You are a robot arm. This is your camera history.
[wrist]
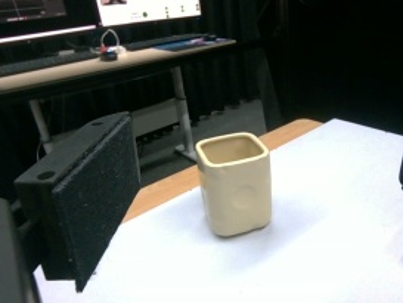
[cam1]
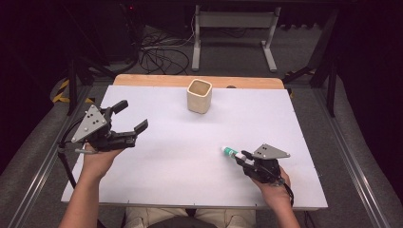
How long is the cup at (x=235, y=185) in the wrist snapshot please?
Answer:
About 5.1 inches.
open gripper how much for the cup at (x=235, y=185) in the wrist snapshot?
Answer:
About 3.4 inches.
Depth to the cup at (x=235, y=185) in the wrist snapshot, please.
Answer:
About 14.7 inches.
